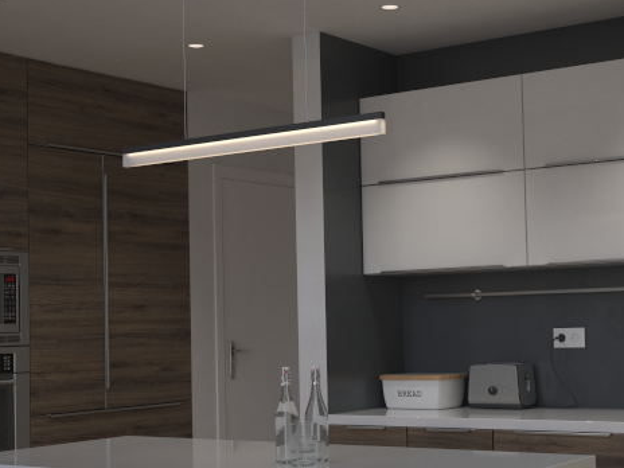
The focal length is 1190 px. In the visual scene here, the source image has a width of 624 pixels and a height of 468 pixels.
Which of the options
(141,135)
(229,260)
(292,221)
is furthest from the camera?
(292,221)

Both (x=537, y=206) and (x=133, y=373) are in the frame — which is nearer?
(x=537, y=206)

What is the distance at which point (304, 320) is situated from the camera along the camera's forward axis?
517cm

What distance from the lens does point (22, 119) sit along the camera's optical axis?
5620 mm

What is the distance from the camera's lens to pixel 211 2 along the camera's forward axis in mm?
4723

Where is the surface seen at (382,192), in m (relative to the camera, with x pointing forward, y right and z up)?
(5.29, 0.31, 0.18)

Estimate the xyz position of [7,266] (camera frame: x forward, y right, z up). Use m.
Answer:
(5.50, -1.36, -0.15)

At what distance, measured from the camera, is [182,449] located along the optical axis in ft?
12.5

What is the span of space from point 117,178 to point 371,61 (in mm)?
1453

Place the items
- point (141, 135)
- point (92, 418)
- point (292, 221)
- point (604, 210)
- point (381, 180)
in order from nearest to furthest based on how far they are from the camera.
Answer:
point (604, 210)
point (381, 180)
point (92, 418)
point (141, 135)
point (292, 221)

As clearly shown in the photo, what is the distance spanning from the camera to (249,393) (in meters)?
6.72

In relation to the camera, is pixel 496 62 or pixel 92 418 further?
pixel 92 418

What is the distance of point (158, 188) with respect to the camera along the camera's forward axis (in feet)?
20.6

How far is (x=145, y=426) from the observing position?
6.09 m

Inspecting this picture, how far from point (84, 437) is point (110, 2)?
2165mm

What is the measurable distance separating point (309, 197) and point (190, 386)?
1.65m

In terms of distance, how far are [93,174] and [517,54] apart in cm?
214

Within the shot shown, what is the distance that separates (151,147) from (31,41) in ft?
5.91

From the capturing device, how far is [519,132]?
4.88m

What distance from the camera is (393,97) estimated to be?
5281mm

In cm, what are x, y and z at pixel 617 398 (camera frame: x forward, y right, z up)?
(489, 128, -69)

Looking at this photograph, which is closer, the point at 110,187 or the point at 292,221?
the point at 110,187

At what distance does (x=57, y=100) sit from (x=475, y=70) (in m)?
1.98
